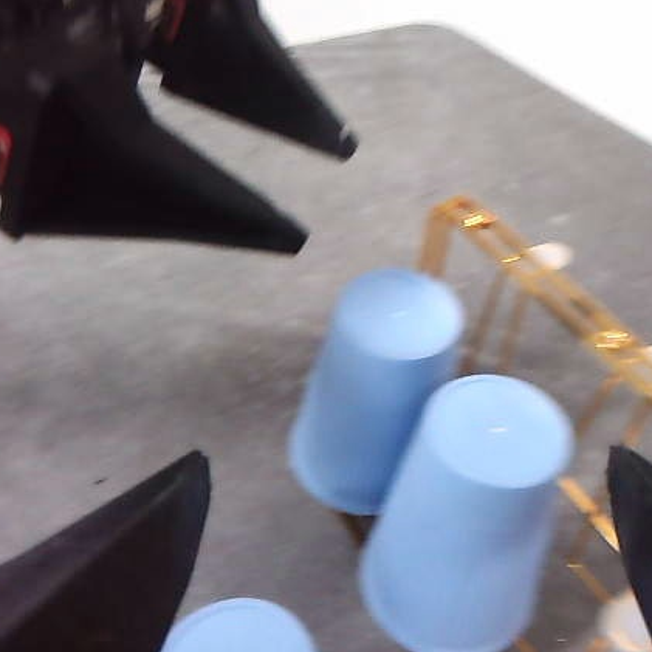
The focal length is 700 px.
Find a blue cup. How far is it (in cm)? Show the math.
Position in the image: (460, 539)
Endpoints: (387, 498), (550, 537)
Span in pixels = √((550 - 387)² + (537 - 498)²) = 168 px
Physical span ≈ 6.8 cm
Distance from the camera = focal length × physical span / span in pixels = 700 × 6.8 / 168 = 28.3 cm
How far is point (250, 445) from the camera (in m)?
0.428
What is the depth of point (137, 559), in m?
0.096
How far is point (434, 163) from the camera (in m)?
0.696
